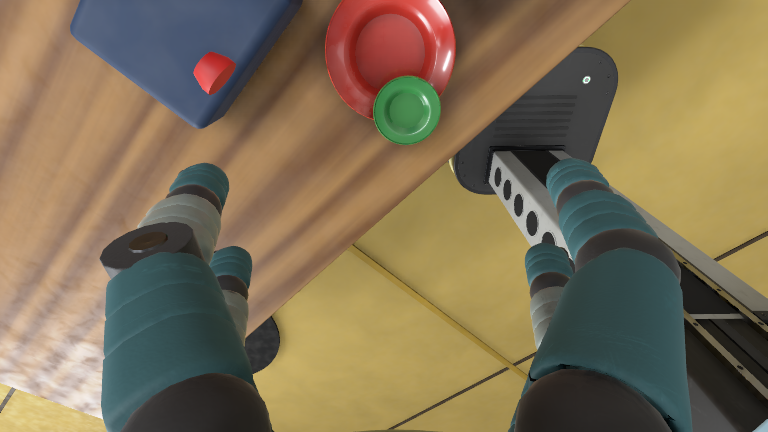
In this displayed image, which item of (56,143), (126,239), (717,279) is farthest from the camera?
(717,279)

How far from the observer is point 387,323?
1.755 meters

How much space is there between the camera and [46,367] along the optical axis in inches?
20.82

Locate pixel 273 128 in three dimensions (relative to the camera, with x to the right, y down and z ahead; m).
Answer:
(-0.112, -0.089, 0.325)

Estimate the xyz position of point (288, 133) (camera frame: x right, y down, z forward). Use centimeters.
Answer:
(-9.7, -8.4, 32.7)

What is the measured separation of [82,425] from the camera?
230.6cm

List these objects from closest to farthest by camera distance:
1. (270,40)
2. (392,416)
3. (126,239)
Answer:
(126,239), (270,40), (392,416)

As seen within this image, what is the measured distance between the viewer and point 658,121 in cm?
118.8

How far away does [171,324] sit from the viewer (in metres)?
0.050

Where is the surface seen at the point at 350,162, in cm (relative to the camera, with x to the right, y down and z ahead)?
(-3.6, -5.7, 34.4)

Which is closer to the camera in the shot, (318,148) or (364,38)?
(364,38)

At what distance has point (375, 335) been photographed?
5.927 feet

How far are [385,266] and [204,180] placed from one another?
57.71 inches

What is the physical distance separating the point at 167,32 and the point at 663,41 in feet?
4.655

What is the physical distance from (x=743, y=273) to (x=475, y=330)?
132.1 centimetres

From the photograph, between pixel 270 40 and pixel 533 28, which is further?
pixel 533 28

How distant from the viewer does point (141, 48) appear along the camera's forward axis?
243 millimetres

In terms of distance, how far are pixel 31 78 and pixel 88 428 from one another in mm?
3192

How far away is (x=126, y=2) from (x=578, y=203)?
1.022ft

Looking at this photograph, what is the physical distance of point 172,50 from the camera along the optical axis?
24.3 centimetres

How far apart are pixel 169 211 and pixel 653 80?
4.939 feet

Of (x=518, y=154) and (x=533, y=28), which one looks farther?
(x=518, y=154)

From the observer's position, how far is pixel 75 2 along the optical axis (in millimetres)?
269
